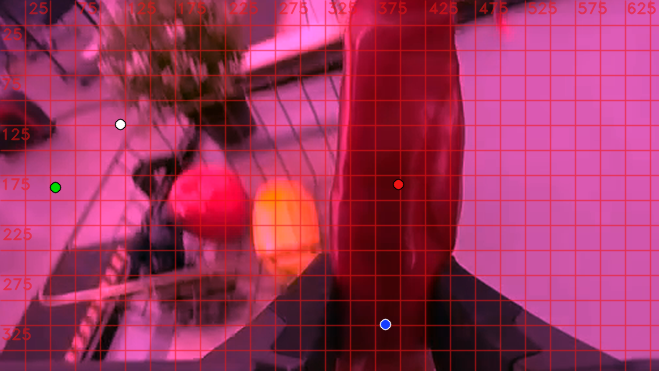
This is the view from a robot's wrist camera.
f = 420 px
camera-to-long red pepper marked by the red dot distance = 8.6 centimeters
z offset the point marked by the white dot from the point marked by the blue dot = 282.3 centimeters
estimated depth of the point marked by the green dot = 269.2 centimeters
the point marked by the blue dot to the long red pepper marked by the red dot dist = 3.1 centimeters
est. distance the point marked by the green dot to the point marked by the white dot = 56.8 centimeters
